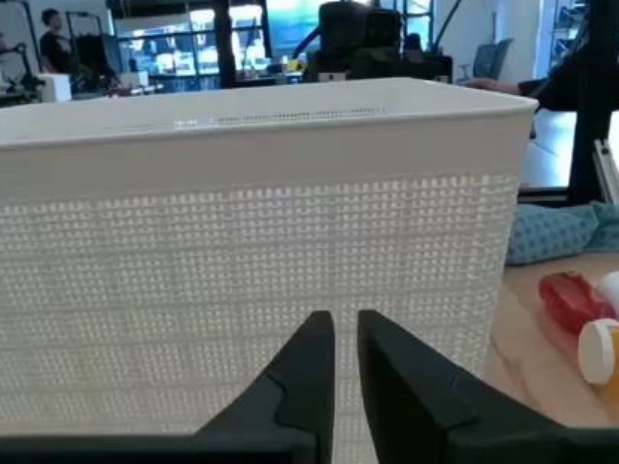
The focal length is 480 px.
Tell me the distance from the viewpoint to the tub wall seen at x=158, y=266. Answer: The depth is 17.2 centimeters.
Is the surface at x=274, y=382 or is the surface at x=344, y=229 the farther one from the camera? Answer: I'd go with the surface at x=344, y=229.
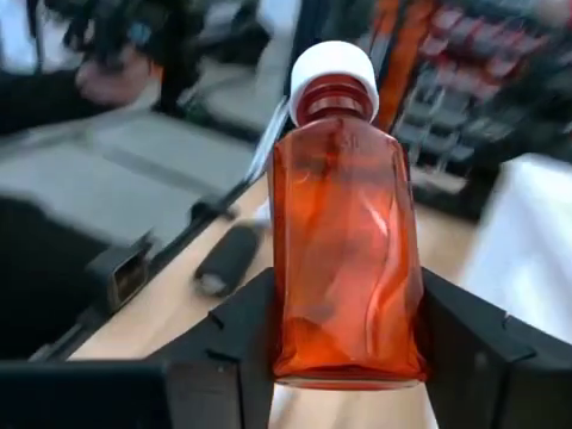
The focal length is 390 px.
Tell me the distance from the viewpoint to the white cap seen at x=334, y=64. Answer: The depth is 11.3 centimeters.
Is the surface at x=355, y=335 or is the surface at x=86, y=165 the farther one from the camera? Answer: I'd go with the surface at x=86, y=165.
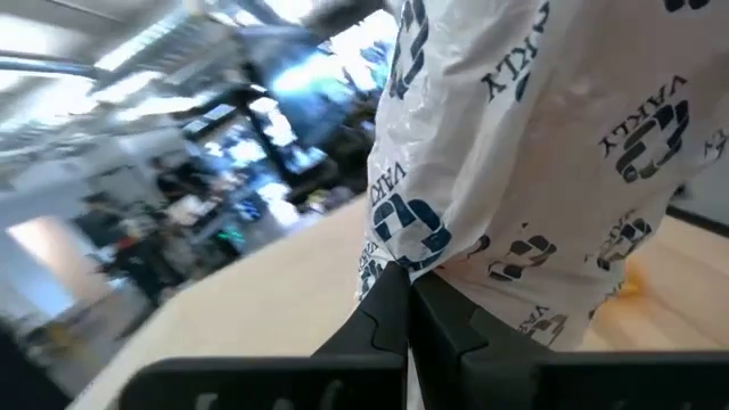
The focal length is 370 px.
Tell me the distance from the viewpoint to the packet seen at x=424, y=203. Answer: The depth is 9.3 centimeters.
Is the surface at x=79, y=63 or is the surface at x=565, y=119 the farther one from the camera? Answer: I'd go with the surface at x=79, y=63.
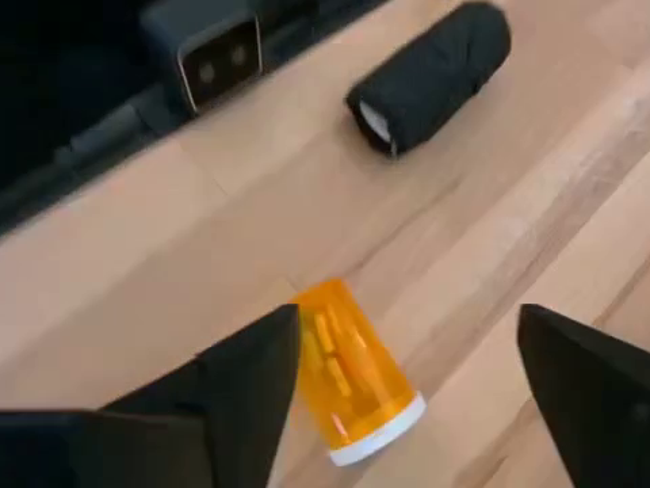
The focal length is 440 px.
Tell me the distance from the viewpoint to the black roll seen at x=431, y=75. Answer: The depth is 22.8 centimeters.
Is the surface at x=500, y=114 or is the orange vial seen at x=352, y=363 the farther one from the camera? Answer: I'd go with the surface at x=500, y=114.
